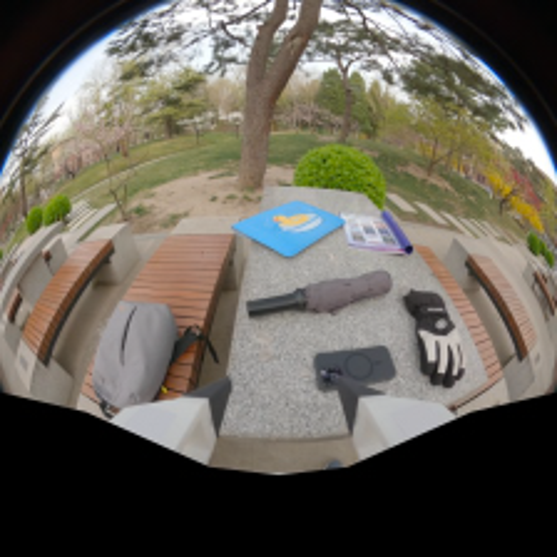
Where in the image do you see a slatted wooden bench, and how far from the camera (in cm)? 187,279, 105 cm
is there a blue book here yes
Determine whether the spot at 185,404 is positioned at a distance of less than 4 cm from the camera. no
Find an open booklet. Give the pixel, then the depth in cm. 374,232, 75 cm
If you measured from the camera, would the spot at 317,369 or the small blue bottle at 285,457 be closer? not visible
